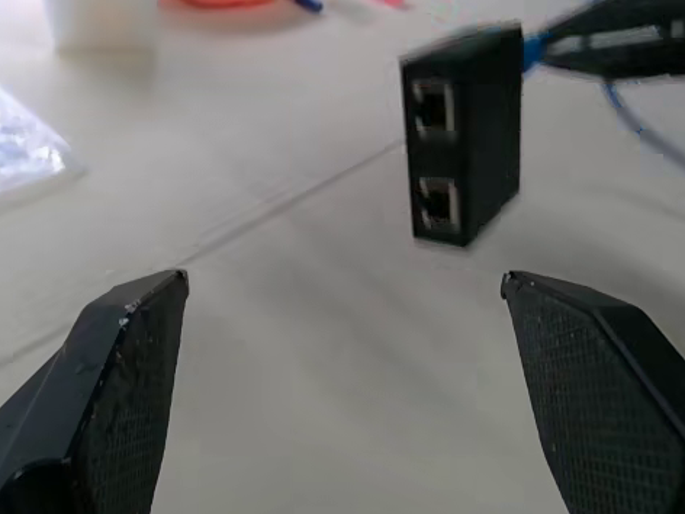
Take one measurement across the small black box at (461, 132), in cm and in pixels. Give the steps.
True size ≈ 5.4 cm
Opposite edges: (461, 35), (461, 246)
Size in pixels = 246 - 35 = 211 px
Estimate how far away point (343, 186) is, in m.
0.340
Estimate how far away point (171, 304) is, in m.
0.090
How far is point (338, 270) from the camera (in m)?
0.290
